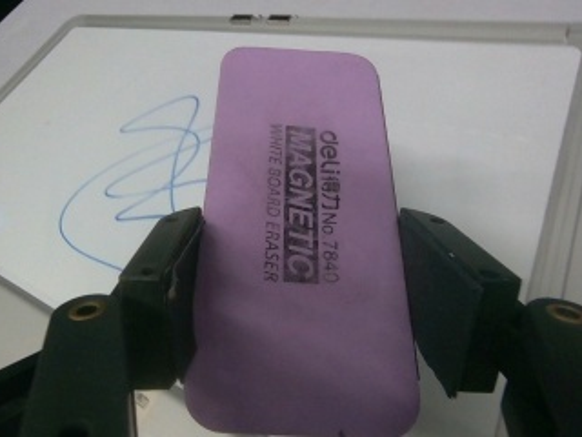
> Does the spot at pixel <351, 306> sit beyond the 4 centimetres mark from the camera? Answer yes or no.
Yes.
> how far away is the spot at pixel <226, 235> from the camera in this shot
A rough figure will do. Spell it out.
Nine centimetres.
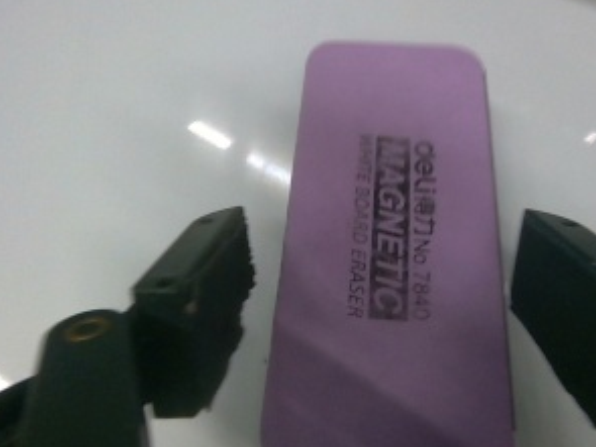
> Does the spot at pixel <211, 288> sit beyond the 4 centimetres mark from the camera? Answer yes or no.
Yes.
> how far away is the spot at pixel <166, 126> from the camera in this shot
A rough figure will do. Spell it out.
Sixteen centimetres.
